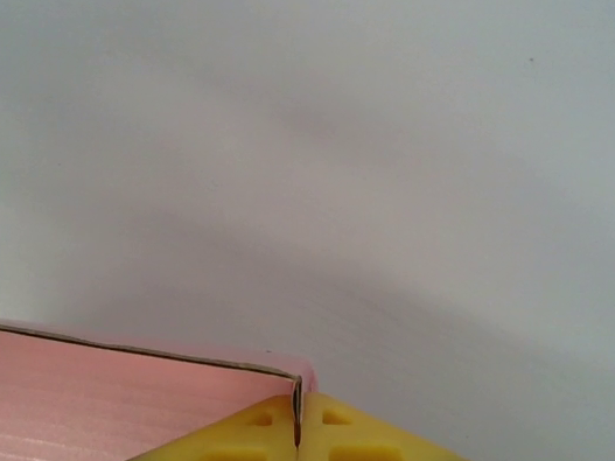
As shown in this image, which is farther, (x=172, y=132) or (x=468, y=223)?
(x=172, y=132)

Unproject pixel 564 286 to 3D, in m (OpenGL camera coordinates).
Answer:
(0.126, -0.028, -0.226)

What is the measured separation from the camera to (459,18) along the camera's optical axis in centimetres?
32.9

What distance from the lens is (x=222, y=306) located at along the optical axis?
0.221m

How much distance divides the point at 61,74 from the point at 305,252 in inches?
8.53

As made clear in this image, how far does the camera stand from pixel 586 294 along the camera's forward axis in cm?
22.3

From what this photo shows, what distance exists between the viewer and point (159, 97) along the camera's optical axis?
0.964 feet

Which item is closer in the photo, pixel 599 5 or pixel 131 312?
pixel 131 312

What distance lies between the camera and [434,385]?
0.662 feet

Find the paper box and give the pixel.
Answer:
[57, 412]

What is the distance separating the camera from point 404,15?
0.331 m

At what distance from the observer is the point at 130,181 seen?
0.853ft

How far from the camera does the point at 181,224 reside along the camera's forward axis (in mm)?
245

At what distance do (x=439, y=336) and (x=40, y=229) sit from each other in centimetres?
21.7

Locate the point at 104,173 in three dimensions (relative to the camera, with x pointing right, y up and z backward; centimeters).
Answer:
(-11.9, 3.4, -26.4)

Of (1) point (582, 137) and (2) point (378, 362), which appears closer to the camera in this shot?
(2) point (378, 362)

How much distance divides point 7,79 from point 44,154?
0.263ft

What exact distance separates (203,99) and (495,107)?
18.3 centimetres
